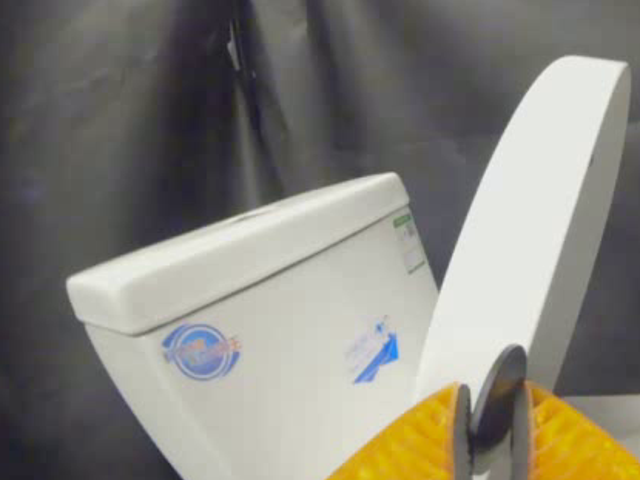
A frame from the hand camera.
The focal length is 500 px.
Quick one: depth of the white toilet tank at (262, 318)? Its depth is about 34.2 cm.
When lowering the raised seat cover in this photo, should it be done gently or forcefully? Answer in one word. Gently
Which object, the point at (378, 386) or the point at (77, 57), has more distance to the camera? the point at (77, 57)
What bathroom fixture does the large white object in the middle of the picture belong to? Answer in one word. Toilet
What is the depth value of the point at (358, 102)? Estimated at 77.6 cm.
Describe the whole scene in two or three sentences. A white toilet with its lid raised appears tilted in the view, with colourful stickers on the front of its tank. Dark, wrinkled sheeting hangs behind it. Orange, textured gripper fingers with dark parts between them reach in from the bottom right.
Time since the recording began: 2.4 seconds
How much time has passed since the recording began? 2.4 seconds
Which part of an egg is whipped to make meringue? The egg white
